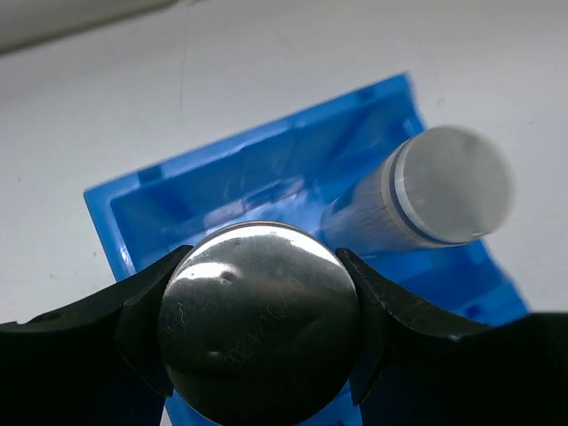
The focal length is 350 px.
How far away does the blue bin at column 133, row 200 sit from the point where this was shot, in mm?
194
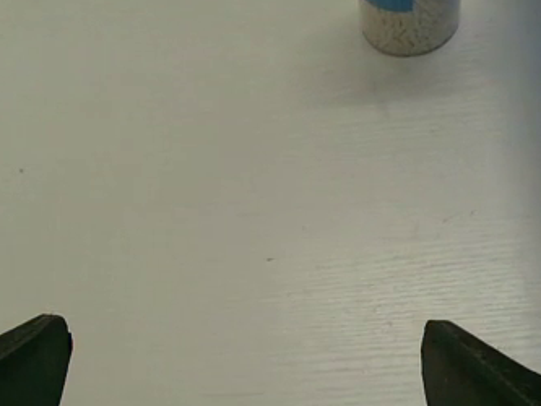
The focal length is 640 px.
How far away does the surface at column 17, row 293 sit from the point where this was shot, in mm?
382
